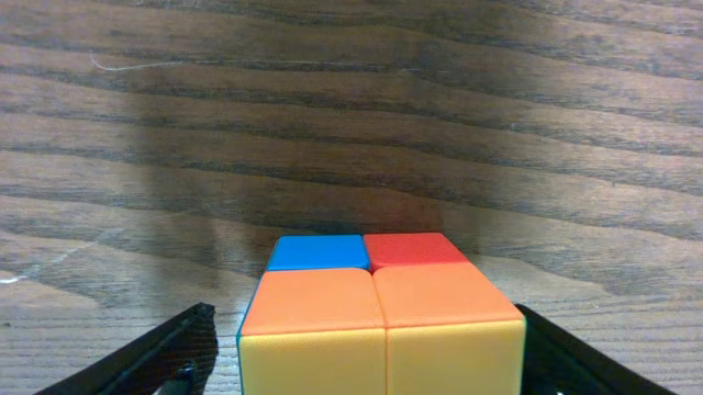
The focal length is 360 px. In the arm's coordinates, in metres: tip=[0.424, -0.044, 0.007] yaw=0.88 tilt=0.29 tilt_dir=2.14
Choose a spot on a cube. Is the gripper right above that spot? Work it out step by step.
Cube: pixel (455, 324)
Spot straight below the gripper: (347, 295)
Error right in the image ≈ 0.015 m
Error up in the image ≈ 0.019 m (as if seen from straight overhead; perspective puts the point's pixel below the landing spot)
Image right, in the arm's axes = (cos(yaw), sin(yaw)) = (cos(0.88), sin(0.88)) = (0.637, 0.771)
Image up, in the arm's axes = (-sin(yaw), cos(yaw)) = (-0.771, 0.637)
Move = error right * image right + error up * image up = 0.015 * (0.637, 0.771) + 0.019 * (-0.771, 0.637) = (-0.005, 0.024) m
Goal = tip + move = (0.424, -0.044) + (-0.005, 0.024) = (0.419, -0.020) m
Length of the move = sqrt((-0.005)^2 + 0.024^2) = 0.025 m
Lined up (within 0.02 m)? 0.025 >= 0.02, so no
